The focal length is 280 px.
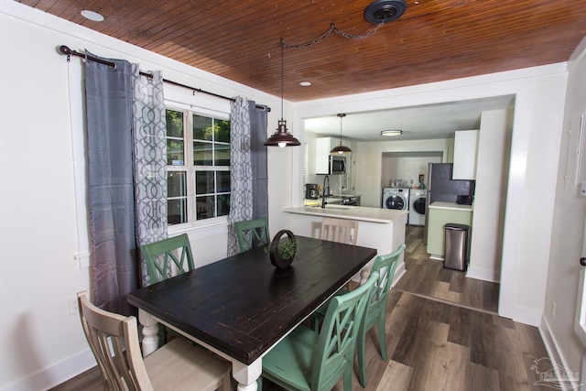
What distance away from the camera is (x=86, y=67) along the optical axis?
1.86m

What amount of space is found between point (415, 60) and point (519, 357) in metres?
2.53

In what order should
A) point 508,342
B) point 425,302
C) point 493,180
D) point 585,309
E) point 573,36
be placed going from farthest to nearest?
point 493,180
point 425,302
point 508,342
point 573,36
point 585,309

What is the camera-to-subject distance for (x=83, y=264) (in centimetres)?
200

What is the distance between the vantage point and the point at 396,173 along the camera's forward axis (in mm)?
8258

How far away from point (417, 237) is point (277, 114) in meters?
4.07

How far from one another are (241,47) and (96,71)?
3.35 ft

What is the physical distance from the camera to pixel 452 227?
411 centimetres

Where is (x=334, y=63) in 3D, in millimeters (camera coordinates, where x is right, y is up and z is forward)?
(368, 1166, 2479)

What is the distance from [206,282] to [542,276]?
9.78 ft

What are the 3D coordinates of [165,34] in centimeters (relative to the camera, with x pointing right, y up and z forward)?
(-91, 115, 200)

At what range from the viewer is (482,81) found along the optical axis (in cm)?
274

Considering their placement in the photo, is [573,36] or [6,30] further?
[573,36]

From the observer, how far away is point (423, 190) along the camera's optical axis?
7090 mm

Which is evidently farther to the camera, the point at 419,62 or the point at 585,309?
the point at 419,62

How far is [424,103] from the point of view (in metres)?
3.07

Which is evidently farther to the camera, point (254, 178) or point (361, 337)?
point (254, 178)

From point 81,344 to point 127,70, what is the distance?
2.02m

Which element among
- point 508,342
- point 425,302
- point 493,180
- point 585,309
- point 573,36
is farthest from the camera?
point 493,180

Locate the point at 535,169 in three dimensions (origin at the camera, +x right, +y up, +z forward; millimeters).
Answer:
(2220, 235, 2570)

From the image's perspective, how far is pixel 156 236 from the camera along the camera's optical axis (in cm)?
225

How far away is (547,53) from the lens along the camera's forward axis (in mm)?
2221

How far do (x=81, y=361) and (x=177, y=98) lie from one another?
2173mm
